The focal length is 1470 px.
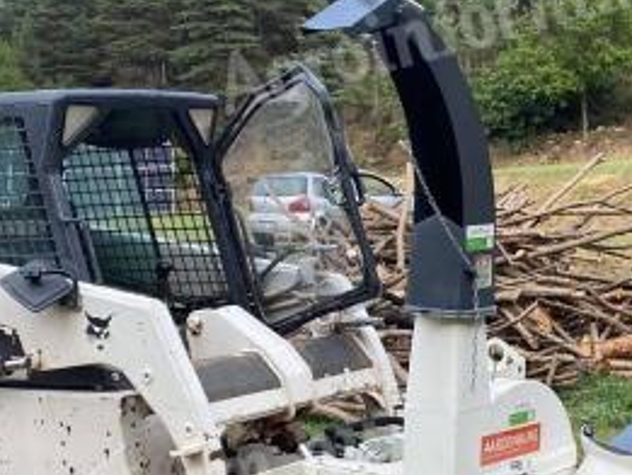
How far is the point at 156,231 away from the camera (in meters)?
6.12

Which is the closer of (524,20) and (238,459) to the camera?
(238,459)

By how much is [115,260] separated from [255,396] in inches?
39.4

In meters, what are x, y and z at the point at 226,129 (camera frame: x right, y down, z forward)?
(-0.37, -0.45, 6.23)

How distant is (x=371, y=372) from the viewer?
6.06 m

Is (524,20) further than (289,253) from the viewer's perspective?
Yes

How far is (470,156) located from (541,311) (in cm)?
846

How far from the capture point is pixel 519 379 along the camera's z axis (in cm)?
515

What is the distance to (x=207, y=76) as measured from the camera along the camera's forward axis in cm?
5460

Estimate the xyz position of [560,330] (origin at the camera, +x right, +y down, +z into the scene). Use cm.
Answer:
(214, 81, 1273)

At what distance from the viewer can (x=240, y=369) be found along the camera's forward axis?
5416 millimetres

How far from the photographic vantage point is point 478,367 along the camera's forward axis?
478 centimetres

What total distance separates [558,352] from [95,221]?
6842 millimetres

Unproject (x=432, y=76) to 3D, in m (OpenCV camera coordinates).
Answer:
(0.36, -0.50, 4.61)

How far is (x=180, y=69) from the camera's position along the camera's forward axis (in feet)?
181

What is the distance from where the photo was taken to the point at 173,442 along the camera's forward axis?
209 inches

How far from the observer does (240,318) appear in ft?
18.5

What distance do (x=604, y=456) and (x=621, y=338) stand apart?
7783 mm

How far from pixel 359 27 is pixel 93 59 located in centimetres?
5623

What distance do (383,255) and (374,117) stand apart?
20.6m
